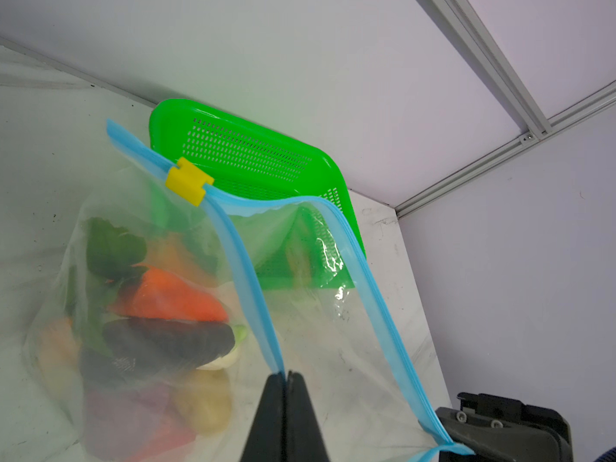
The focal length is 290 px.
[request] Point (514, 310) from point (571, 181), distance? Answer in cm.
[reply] 29.4 centimeters or so.
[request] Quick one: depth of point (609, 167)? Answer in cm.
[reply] The depth is 65.2 centimeters.
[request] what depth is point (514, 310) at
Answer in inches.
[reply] The camera is 28.4 inches from point (514, 310).
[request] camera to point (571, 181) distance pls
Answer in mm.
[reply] Depth: 691 millimeters.
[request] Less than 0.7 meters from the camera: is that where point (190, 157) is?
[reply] Yes.
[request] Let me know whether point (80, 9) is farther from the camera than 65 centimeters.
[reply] No.
